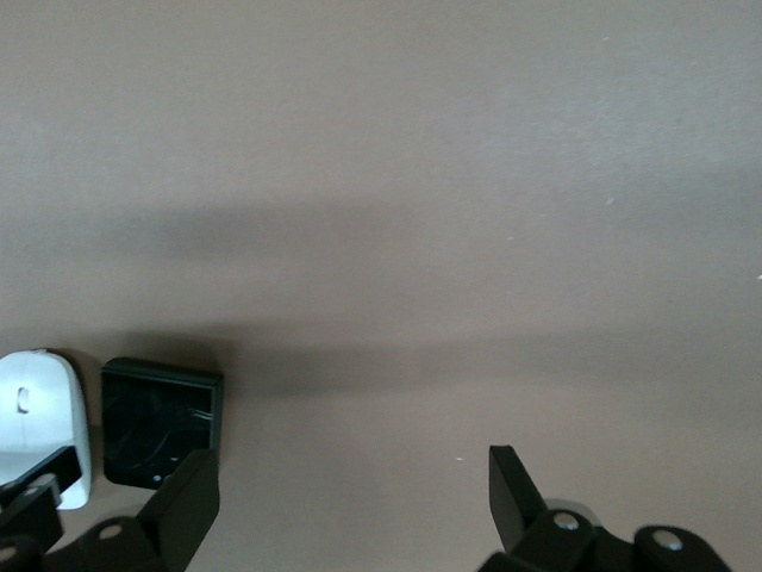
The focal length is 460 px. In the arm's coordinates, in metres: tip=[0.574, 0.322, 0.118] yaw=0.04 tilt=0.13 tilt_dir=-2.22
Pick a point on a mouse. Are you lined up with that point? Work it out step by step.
Mouse: pixel (43, 417)
Spot straight below the gripper: (379, 344)
Gap right in the image ~ -0.207 m
Gap up in the image ~ -0.042 m
Image right, in the arm's axes = (cos(yaw), sin(yaw)) = (cos(0.04), sin(0.04)) = (0.999, 0.040)
Image up, in the arm's axes = (-sin(yaw), cos(yaw)) = (-0.040, 0.999)
Move = gap right * image right + gap up * image up = -0.207 * (0.999, 0.040) + (-0.042) * (-0.040, 0.999) = (-0.205, -0.050) m
New position = tip + move = (0.574, 0.322) + (-0.205, -0.050) = (0.369, 0.272) m
Distance to move = sqrt((-0.205)**2 + (-0.050)**2) = 0.211 m
Lined up (within 0.02 m)? 0.211 >= 0.02, so no
